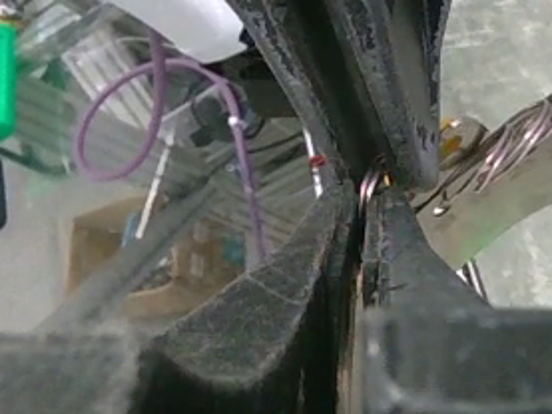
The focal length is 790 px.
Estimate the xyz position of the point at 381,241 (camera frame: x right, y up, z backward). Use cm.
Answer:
(1.5, -0.5, -11.1)

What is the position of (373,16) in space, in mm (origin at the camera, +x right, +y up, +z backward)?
(16, 31, -124)

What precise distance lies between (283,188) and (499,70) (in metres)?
0.193

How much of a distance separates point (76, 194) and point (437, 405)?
0.838 meters

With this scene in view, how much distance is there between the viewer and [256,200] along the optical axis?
61.9 centimetres

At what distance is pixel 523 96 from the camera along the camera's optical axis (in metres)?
0.498

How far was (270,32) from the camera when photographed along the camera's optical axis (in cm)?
13.3

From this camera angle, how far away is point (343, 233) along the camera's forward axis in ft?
0.385

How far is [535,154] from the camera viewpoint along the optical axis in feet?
0.524

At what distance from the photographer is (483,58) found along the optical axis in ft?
1.721

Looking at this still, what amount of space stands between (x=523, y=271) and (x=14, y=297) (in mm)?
485

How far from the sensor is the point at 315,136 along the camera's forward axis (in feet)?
0.487

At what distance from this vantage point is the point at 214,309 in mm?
92

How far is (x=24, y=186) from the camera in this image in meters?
0.816

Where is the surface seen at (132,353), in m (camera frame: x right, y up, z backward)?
(-0.006, -0.006, -0.036)

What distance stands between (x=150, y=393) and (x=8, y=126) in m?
0.800
